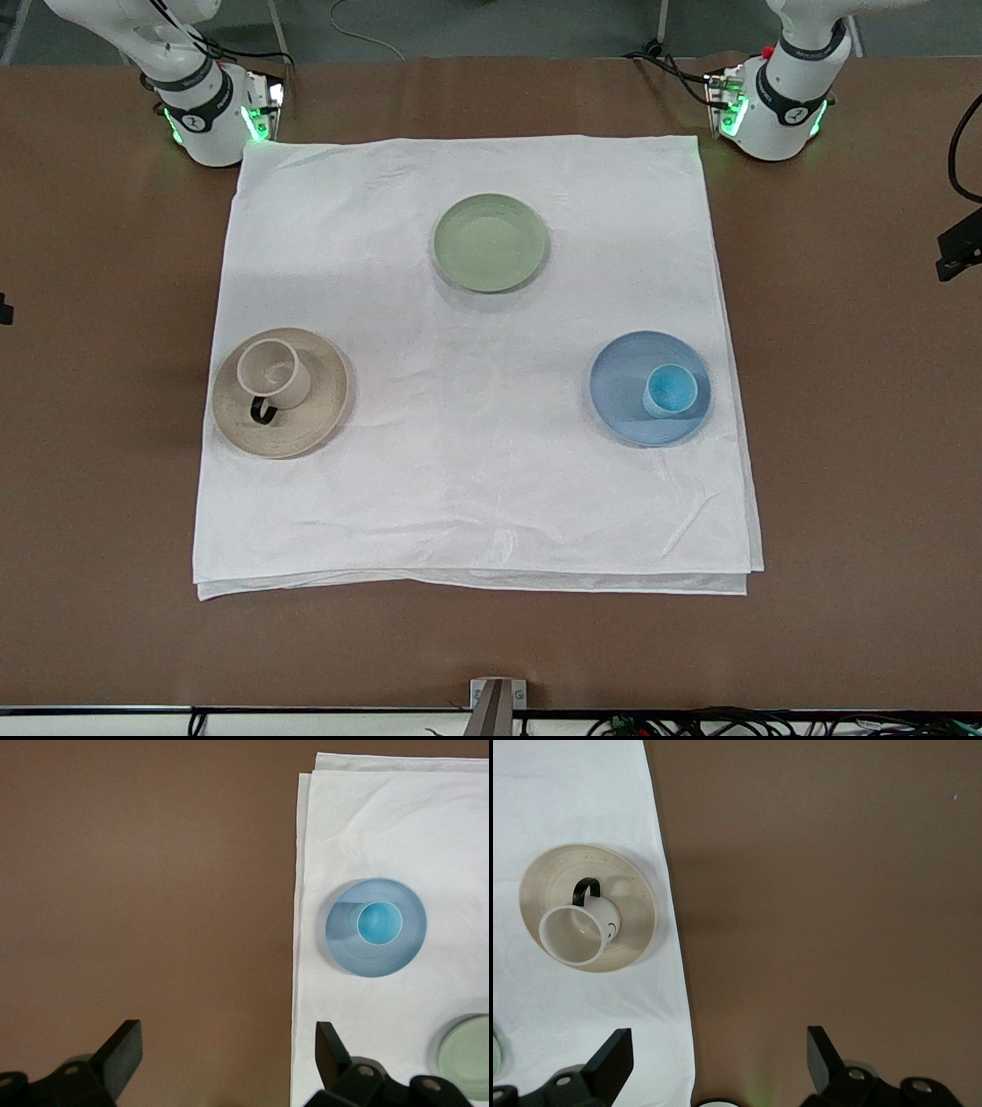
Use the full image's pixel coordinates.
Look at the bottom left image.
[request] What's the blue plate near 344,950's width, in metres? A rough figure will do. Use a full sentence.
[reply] The blue plate near 344,950 is roughly 0.20 m across.
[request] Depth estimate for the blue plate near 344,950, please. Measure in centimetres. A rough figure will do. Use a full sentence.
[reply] From where the picture was taken, the blue plate near 344,950 is about 59 cm away.
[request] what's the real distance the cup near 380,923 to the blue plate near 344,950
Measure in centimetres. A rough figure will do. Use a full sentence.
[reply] The direct distance between the cup near 380,923 and the blue plate near 344,950 works out to 9 cm.
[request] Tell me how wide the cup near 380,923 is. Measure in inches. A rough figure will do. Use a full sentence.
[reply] The true width of the cup near 380,923 is 4 in.
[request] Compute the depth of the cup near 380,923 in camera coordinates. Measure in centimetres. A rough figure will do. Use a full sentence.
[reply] The z-distance from the camera to the cup near 380,923 is 57 cm.
